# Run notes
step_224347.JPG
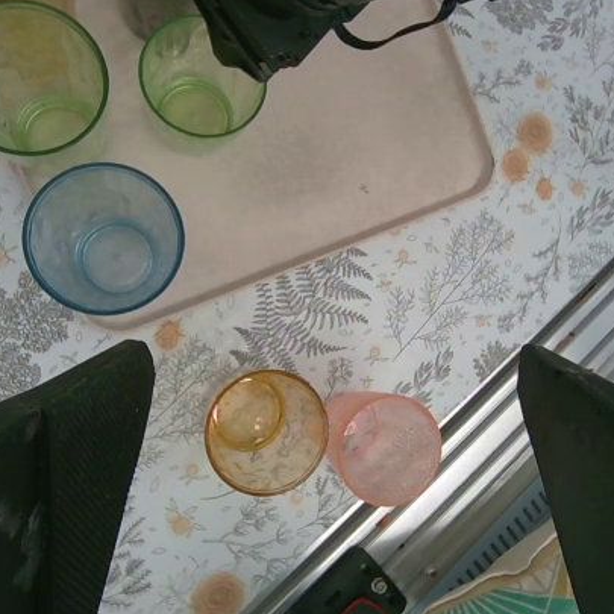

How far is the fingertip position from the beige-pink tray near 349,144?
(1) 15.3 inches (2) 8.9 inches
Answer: 1
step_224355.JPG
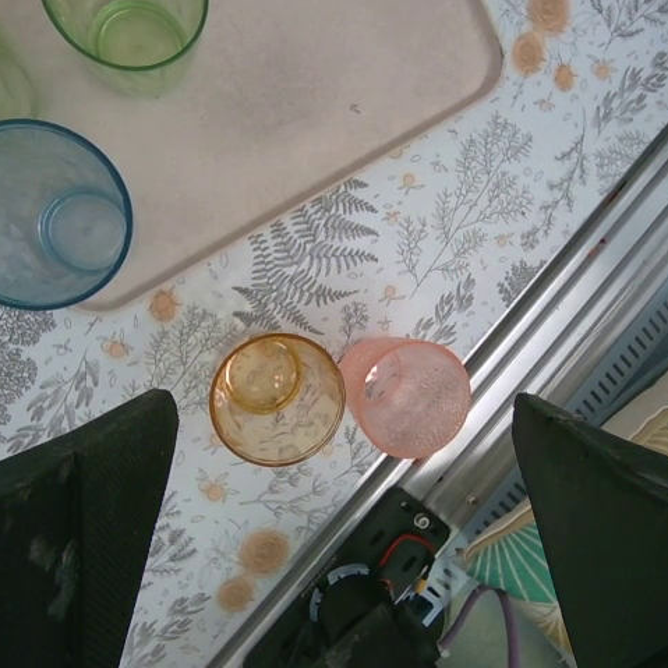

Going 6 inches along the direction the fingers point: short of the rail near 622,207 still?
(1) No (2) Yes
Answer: 2
